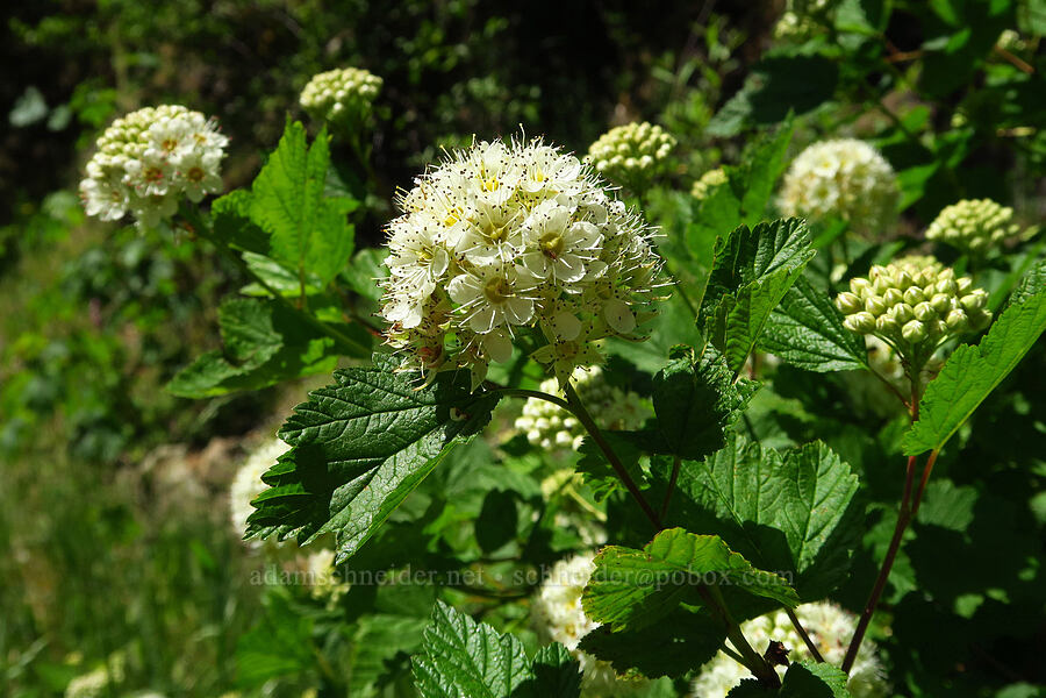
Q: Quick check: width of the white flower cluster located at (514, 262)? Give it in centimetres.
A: 4.5 centimetres
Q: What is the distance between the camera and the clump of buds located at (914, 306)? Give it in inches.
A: 7.7 inches
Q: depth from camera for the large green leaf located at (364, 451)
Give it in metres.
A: 0.176 metres
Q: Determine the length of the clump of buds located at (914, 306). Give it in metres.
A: 0.028 metres
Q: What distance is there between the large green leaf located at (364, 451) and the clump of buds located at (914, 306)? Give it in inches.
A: 4.0 inches
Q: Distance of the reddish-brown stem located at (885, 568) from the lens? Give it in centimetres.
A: 18.9 centimetres
